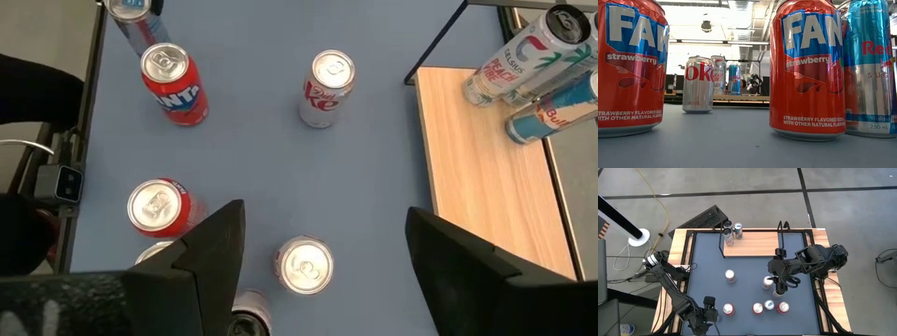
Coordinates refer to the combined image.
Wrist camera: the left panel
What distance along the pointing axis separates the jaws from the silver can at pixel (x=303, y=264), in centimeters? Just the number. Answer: 17.3
